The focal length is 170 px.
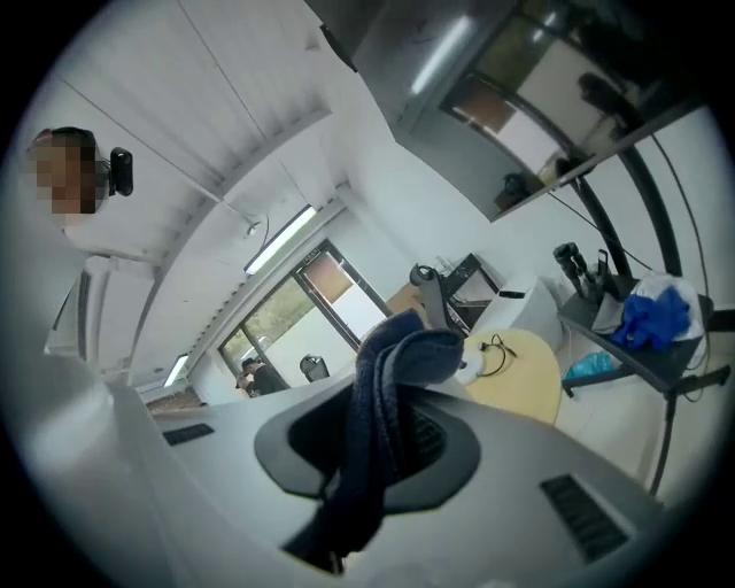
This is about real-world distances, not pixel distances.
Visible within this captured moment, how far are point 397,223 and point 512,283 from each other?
152.4 cm

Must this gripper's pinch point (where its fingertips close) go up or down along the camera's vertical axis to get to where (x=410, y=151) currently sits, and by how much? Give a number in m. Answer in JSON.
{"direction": "up", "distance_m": 0.809}

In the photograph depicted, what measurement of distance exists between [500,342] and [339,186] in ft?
9.713

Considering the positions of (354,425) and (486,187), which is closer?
(354,425)

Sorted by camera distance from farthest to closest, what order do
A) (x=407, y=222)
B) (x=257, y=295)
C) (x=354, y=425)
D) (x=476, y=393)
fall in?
(x=257, y=295)
(x=407, y=222)
(x=476, y=393)
(x=354, y=425)

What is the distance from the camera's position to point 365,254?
9.240 feet

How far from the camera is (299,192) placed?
6.846ft

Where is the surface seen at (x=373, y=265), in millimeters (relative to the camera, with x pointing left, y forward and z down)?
(-44, 2793, -396)

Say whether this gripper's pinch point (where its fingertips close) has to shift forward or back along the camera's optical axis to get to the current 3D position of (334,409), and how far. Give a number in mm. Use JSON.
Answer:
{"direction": "back", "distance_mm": 32}

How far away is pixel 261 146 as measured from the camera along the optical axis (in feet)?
3.943

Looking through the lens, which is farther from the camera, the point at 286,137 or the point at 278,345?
the point at 278,345

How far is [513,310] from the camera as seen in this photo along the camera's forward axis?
2.785 feet

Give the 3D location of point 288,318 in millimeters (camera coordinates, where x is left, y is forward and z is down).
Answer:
(1555, 3065, 541)

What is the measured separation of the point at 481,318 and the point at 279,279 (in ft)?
10.532

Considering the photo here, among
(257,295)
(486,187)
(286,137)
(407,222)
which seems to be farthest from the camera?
(257,295)

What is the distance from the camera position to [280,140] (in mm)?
1192

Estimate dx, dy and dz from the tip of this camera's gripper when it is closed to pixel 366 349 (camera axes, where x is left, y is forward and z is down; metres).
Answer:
(-0.005, -0.010, -0.019)

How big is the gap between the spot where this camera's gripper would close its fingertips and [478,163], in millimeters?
691

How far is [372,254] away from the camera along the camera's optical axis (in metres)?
2.797

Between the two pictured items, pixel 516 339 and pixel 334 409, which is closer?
pixel 334 409

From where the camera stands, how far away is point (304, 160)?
5.573 ft

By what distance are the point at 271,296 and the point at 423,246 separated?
287.4cm

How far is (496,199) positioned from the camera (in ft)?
1.764

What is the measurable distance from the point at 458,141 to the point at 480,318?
1126 millimetres

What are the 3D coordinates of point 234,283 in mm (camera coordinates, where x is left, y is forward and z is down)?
(2348, 2530, -121)

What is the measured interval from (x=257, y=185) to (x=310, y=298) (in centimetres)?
201.2

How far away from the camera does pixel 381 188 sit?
5.861 ft
